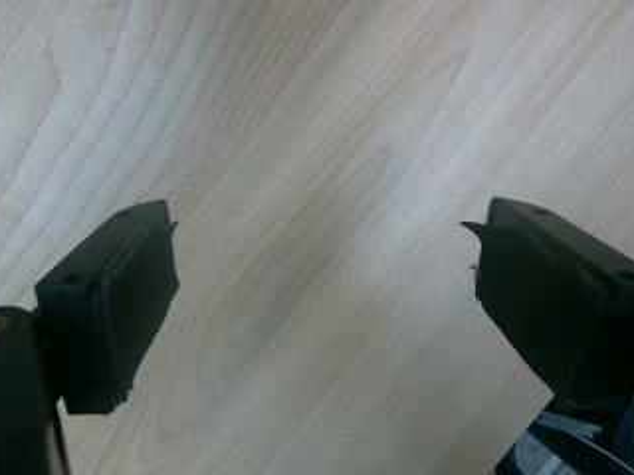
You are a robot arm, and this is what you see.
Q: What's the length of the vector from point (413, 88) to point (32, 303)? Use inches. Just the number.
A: 7.1
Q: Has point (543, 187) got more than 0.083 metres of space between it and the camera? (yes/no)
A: Yes.
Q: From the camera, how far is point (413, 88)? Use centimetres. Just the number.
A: 17.5
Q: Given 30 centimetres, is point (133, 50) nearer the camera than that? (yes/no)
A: Yes.
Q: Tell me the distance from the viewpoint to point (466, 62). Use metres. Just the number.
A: 0.175
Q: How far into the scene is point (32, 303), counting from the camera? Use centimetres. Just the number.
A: 17.2
